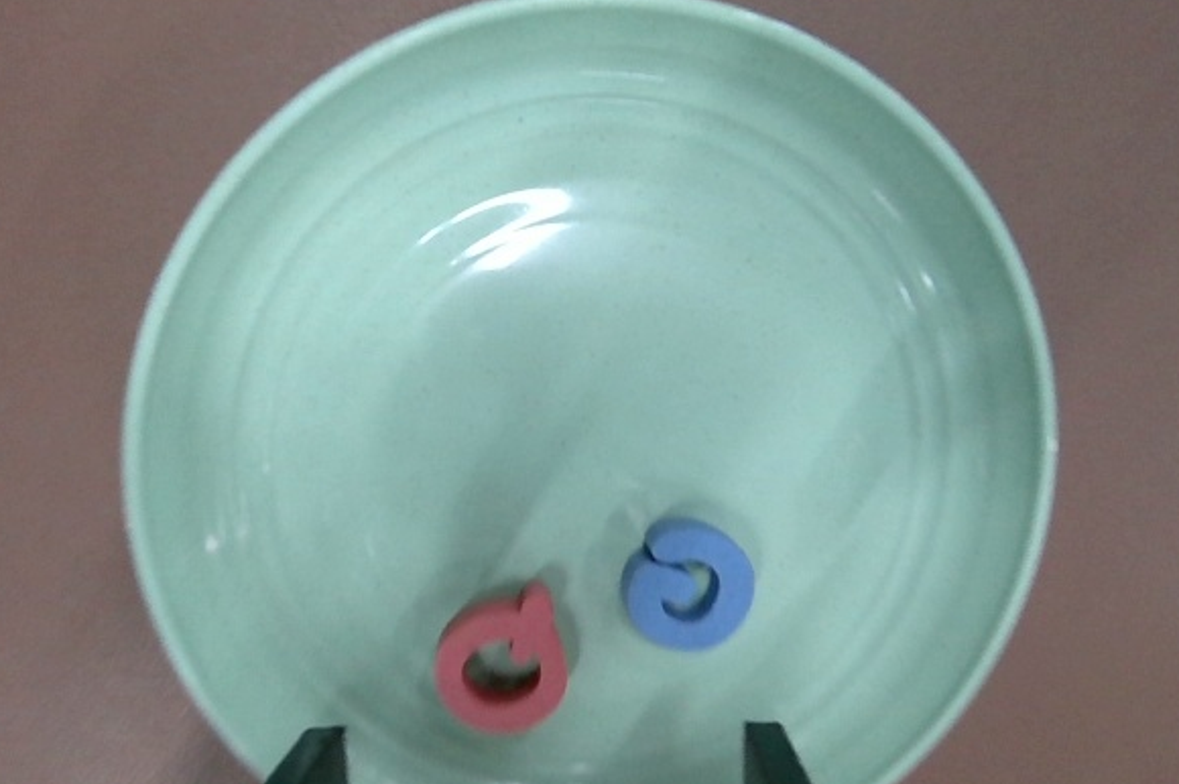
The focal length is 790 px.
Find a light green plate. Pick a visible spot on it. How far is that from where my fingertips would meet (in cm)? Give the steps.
Where the fingertips would meet: pixel (544, 746), depth ~ 16.4 cm
Light green plate: pixel (584, 265), depth ~ 17.7 cm
Forward = object depth - fingertip depth = 17.7 - 16.4 = 1.3 cm
Right of the fingertips ~ 0.8 cm
Down from the fingertips ~ -10.4 cm
Distance = sqrt(forward**2 + right**2 + down**2) = sqrt(1.3**2 + 0.8**2 + (-10.4)**2) = 10.5 cm
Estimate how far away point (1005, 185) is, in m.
0.187
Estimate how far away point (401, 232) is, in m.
0.172
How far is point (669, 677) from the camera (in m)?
0.198
